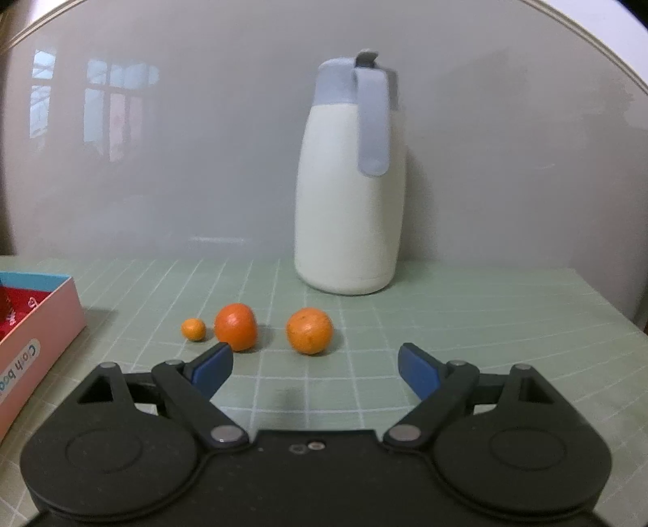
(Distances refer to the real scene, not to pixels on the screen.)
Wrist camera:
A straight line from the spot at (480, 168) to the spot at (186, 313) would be forty-six centimetres long.
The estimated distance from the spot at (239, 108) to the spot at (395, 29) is twenty-six centimetres.
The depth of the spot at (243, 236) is forty-four centimetres.
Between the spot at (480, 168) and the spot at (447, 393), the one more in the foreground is the spot at (447, 393).
